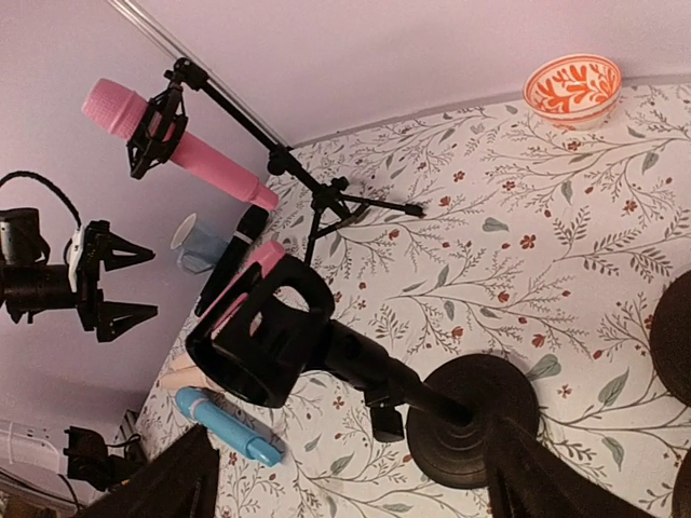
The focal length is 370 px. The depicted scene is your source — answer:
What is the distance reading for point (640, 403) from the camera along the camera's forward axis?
0.187 metres

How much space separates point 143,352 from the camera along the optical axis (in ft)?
2.324

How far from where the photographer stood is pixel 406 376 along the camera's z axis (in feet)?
0.606

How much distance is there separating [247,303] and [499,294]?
258 millimetres

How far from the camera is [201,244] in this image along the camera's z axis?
0.640 m

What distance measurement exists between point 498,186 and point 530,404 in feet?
0.792

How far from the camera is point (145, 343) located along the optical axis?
71.1 cm

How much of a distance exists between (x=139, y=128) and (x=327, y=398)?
324 mm

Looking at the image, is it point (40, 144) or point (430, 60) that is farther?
point (40, 144)

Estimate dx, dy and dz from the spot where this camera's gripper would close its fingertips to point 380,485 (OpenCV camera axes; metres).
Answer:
(0.029, 0.148, 0.187)

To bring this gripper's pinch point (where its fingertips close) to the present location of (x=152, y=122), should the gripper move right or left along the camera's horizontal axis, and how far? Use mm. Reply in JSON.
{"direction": "left", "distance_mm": 169}

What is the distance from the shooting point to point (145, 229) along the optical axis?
27.49 inches

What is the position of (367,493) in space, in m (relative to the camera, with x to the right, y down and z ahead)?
(0.019, 0.212, 0.283)

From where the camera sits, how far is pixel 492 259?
33.9 cm

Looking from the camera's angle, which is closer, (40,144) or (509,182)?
(509,182)

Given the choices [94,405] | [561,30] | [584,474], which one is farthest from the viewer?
[94,405]

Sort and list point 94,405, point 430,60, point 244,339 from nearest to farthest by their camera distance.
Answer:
point 244,339 → point 430,60 → point 94,405

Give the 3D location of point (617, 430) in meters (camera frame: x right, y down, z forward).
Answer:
(0.189, 0.121, 0.189)

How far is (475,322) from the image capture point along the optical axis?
1.038 feet

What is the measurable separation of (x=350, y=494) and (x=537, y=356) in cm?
20.7

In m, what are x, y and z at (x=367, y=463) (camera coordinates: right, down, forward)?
(0.019, 0.189, 0.301)

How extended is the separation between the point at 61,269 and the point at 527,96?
578 mm

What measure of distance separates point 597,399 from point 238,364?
24.8cm

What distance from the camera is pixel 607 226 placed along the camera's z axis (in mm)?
272

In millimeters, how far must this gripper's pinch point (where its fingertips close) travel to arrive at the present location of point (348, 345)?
65

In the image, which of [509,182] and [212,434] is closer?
[509,182]

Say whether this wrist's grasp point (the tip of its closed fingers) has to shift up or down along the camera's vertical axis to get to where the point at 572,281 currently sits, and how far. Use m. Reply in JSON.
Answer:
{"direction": "up", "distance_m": 0.032}
